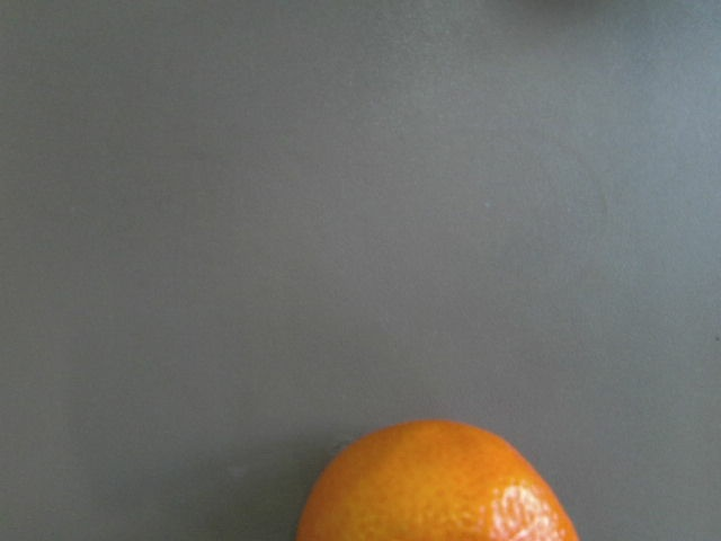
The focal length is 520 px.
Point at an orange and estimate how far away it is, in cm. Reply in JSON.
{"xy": [417, 479], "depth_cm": 12.1}
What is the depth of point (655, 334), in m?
0.172
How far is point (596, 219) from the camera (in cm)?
17.4
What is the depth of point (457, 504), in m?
0.117
